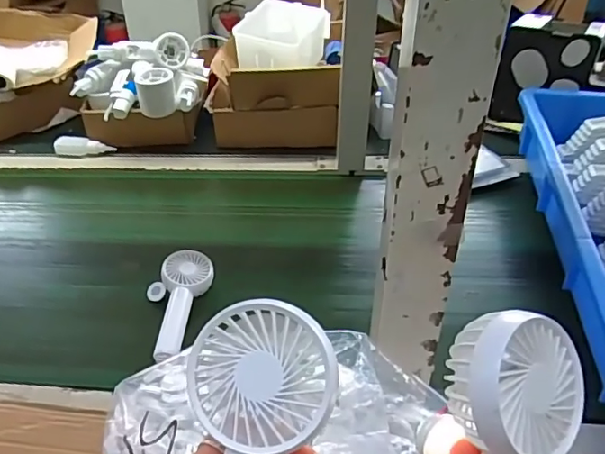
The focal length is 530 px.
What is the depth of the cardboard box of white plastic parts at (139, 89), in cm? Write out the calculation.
Endpoints: (70, 91), (205, 90)
True size: about 22.7 cm
Size in the image = sqrt((205 - 70)^2 + (91 - 90)^2) = 135 px
Depth = focal length * true size / size in the image = 530 * 22.7 / 135 = 89.1 cm
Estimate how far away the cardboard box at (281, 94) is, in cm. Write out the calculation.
Endpoints: (207, 97), (339, 97)
True size: about 21.6 cm
Size in the image = 339 - 207 = 132 px
Depth = focal length * true size / size in the image = 530 * 21.6 / 132 = 86.7 cm
